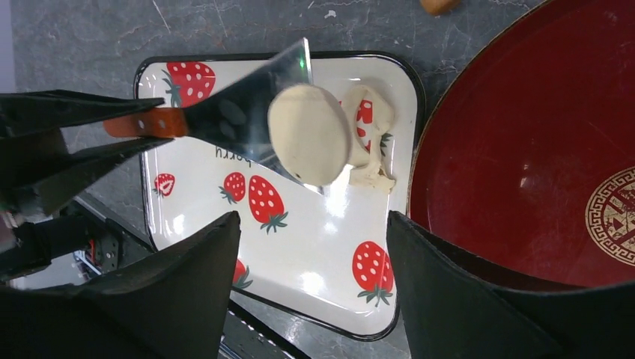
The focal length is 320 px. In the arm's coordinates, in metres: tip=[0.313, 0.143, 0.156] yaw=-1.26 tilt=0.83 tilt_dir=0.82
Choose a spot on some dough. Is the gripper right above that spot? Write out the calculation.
Dough: pixel (369, 176)
Spot straight below the gripper: (395, 172)
Offset right in the picture ≈ -0.021 m
Offset up in the picture ≈ -0.004 m
Picture right, in the arm's axes = (cos(yaw), sin(yaw)) = (cos(-1.26), sin(-1.26)) = (0.306, -0.952)
Picture up, in the arm's axes = (-sin(yaw), cos(yaw)) = (0.952, 0.306)
Move = offset right × picture right + offset up × picture up = -0.021 × (0.306, -0.952) + (-0.004) × (0.952, 0.306) = (-0.010, 0.019) m
Goal = tip + move = (0.313, 0.143) + (-0.010, 0.019) = (0.303, 0.162) m
Length of the move = √((-0.010)² + 0.019²) = 0.021 m
Lined up (within 0.02 m)? 0.021 ≥ 0.02, so no
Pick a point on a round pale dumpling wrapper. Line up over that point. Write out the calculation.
Round pale dumpling wrapper: pixel (309, 134)
Spot straight below the gripper: (395, 172)
Offset right in the picture ≈ -0.014 m
Offset up in the picture ≈ 0.037 m
Picture right, in the arm's axes = (cos(yaw), sin(yaw)) = (cos(-1.26), sin(-1.26)) = (0.306, -0.952)
Picture up, in the arm's axes = (-sin(yaw), cos(yaw)) = (0.952, 0.306)
Move = offset right × picture right + offset up × picture up = -0.014 × (0.306, -0.952) + 0.037 × (0.952, 0.306) = (0.031, 0.025) m
Goal = tip + move = (0.313, 0.143) + (0.031, 0.025) = (0.344, 0.168) m
Length of the move = √(0.031² + 0.025²) = 0.040 m
Lined up before moving (within 0.02 m)? 0.040 ≥ 0.02, so no
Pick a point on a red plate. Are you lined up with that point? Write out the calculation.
Red plate: pixel (523, 188)
Spot straight below the gripper: (395, 172)
Offset right in the picture ≈ 0.094 m
Offset up in the picture ≈ -0.005 m
Picture right, in the arm's axes = (cos(yaw), sin(yaw)) = (cos(-1.26), sin(-1.26)) = (0.306, -0.952)
Picture up, in the arm's axes = (-sin(yaw), cos(yaw)) = (0.952, 0.306)
Move = offset right × picture right + offset up × picture up = 0.094 × (0.306, -0.952) + (-0.005) × (0.952, 0.306) = (0.024, -0.091) m
Goal = tip + move = (0.313, 0.143) + (0.024, -0.091) = (0.337, 0.052) m
Length of the move = √(0.024² + (-0.091)²) = 0.094 m
Lined up (within 0.02 m)? 0.094 ≥ 0.02, so no
